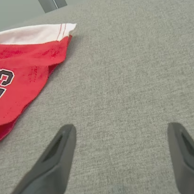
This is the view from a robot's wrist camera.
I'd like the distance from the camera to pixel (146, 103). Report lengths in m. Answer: 0.164 meters
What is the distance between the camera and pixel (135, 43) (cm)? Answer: 21.8 centimeters
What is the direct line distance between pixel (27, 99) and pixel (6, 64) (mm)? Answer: 56 millimeters
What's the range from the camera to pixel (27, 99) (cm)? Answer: 21.0 centimeters
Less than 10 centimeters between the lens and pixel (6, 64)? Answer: nope
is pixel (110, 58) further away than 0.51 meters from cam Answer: nope
